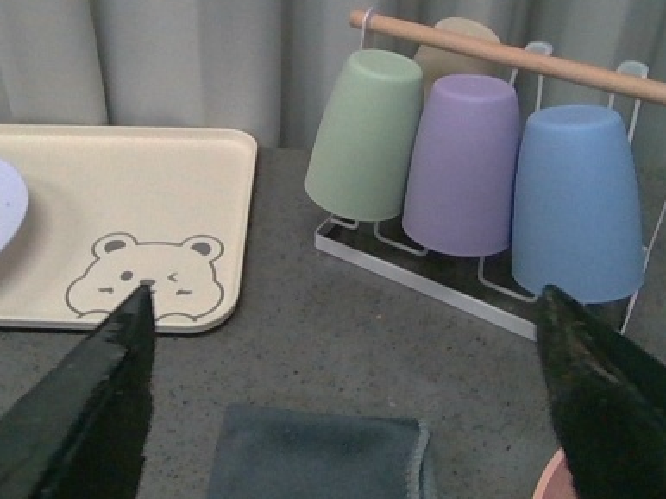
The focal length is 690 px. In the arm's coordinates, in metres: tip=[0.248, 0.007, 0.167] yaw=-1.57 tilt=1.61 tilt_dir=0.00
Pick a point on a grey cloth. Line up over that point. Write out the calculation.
Grey cloth: at (304, 484)
Going straight down, the gripper lands: below the image
Offset right in the image ≈ 0.002 m
Offset up in the image ≈ 0.161 m
Image right, in the arm's axes = (cos(yaw), sin(yaw)) = (cos(-1.57), sin(-1.57)) = (0.001, -1.000)
Image up, in the arm's axes = (-sin(yaw), cos(yaw)) = (1.000, 0.001)
Move = offset right * image right + offset up * image up = 0.002 * (0.001, -1.000) + 0.161 * (1.000, 0.001) = (0.161, -0.002) m
Goal = tip + move = (0.248, 0.007) + (0.161, -0.002) = (0.409, 0.005) m
Length of the move = sqrt(0.161^2 + (-0.002)^2) = 0.161 m
Lined up already (within 0.02 m)? 0.161 >= 0.02, so no
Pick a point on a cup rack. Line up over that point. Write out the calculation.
Cup rack: at (480, 287)
Going straight down, the gripper lands: below the image
Offset right in the image ≈ 0.133 m
Offset up in the image ≈ 0.312 m
Image right, in the arm's axes = (cos(yaw), sin(yaw)) = (cos(-1.57), sin(-1.57)) = (0.001, -1.000)
Image up, in the arm's axes = (-sin(yaw), cos(yaw)) = (1.000, 0.001)
Move = offset right * image right + offset up * image up = 0.133 * (0.001, -1.000) + 0.312 * (1.000, 0.001) = (0.312, -0.133) m
Goal = tip + move = (0.248, 0.007) + (0.312, -0.133) = (0.560, -0.126) m
Length of the move = sqrt(0.312^2 + (-0.133)^2) = 0.339 m
Lined up already (within 0.02 m)? 0.339 >= 0.02, so no
